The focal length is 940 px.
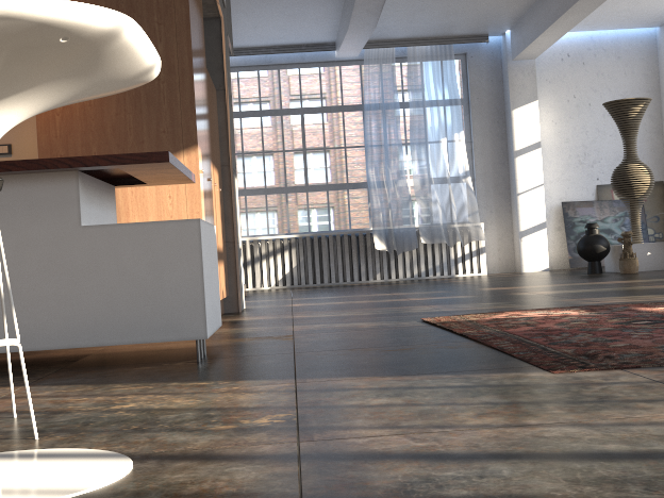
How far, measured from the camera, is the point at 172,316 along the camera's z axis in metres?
4.29

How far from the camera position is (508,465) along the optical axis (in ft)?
6.23

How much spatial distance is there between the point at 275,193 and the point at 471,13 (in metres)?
4.30

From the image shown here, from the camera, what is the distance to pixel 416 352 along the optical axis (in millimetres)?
4149

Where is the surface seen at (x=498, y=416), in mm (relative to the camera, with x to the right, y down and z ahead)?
(433, 436, 2455)

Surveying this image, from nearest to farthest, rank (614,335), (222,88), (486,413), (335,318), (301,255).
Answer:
(486,413) → (614,335) → (335,318) → (222,88) → (301,255)

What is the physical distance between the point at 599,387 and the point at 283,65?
44.2 feet

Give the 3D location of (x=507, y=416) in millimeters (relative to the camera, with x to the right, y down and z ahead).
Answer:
(454, 435, 2448)

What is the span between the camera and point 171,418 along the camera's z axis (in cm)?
276

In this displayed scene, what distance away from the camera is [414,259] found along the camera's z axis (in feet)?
50.7

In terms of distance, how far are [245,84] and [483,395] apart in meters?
13.4

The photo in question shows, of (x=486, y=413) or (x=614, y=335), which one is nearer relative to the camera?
(x=486, y=413)

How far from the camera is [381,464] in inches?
78.0

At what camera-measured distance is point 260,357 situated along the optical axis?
14.4 feet

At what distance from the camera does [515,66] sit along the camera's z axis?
15550 mm

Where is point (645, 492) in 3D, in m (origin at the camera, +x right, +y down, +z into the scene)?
(0.54, 0.42, 1.64)

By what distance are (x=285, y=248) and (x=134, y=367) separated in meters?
11.1

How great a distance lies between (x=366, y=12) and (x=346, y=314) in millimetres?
5708

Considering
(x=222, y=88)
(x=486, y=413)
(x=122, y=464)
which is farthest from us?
(x=222, y=88)

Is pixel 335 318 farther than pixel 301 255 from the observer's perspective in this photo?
No

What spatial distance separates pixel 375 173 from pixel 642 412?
43.7ft

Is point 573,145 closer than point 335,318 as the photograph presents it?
No

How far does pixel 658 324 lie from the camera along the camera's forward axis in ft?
15.3
